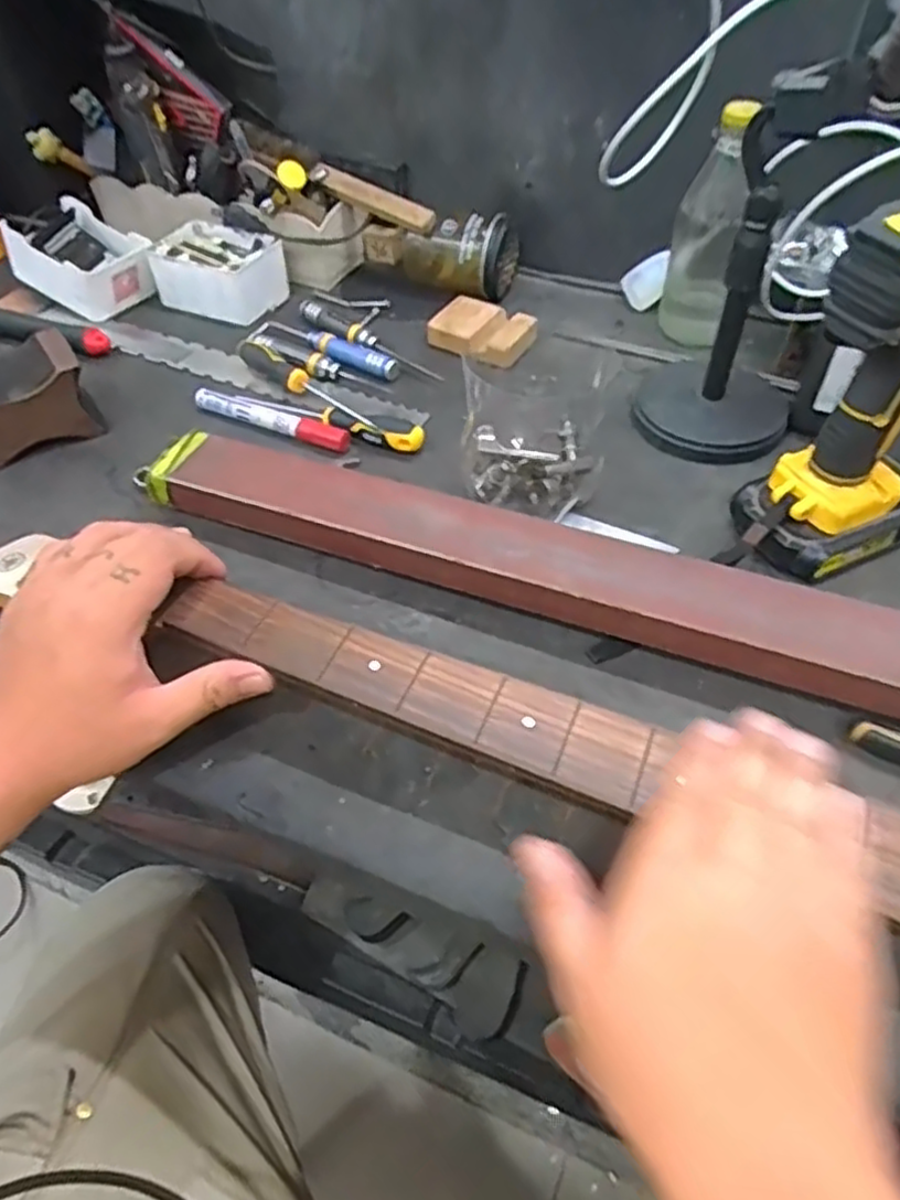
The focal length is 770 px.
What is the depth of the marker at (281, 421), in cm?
58.1
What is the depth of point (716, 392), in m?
0.44
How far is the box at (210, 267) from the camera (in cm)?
69.1
